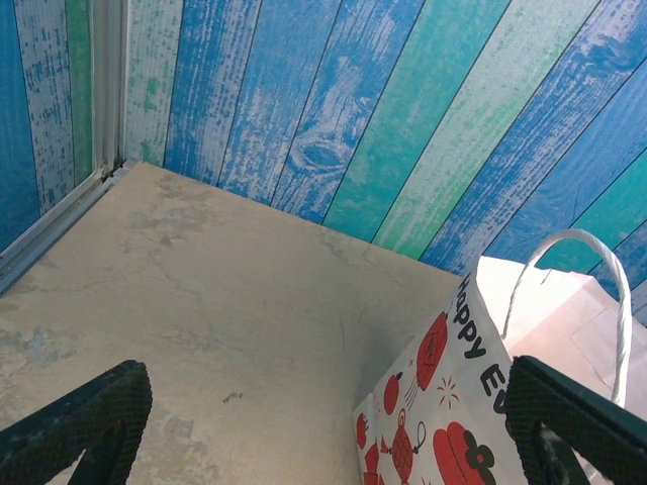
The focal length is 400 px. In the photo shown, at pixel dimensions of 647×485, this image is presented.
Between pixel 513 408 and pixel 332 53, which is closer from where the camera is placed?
pixel 513 408

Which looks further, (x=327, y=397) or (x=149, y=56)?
(x=149, y=56)

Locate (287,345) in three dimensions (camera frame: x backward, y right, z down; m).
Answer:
(-0.483, -0.046, 0.125)

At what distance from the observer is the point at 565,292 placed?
31.6 centimetres

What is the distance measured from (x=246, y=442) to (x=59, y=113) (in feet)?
1.51

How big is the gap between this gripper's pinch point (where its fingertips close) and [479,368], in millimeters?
173

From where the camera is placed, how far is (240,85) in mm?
565

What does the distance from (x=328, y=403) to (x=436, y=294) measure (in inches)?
11.50

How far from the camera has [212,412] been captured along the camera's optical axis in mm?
395

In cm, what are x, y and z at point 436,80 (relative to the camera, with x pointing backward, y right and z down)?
(-53.5, 15.1, -22.2)

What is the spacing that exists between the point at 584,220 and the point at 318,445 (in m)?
0.55

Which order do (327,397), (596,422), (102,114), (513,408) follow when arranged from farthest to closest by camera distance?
1. (102,114)
2. (327,397)
3. (513,408)
4. (596,422)

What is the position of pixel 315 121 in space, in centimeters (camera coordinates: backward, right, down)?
(-58.8, -1.4, -18.1)

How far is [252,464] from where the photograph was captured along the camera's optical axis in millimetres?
374

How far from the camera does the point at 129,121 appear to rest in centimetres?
61.3

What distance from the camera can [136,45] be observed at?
54.2cm

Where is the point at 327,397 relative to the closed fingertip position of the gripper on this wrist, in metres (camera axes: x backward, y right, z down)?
(-0.356, 0.001, 0.144)

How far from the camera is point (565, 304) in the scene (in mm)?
321

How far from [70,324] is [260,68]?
15.68 inches

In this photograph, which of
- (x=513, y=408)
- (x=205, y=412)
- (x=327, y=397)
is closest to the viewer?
(x=513, y=408)

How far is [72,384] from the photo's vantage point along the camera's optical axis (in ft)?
1.21

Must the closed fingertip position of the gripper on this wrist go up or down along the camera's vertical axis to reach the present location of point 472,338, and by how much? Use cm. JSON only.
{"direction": "down", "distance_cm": 2.7}

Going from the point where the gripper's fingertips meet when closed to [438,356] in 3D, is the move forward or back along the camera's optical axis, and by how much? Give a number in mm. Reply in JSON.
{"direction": "forward", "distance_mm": 186}

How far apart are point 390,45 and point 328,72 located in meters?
0.09

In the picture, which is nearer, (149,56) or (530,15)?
(530,15)

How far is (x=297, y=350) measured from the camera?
1.583 feet

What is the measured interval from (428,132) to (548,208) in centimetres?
24.1
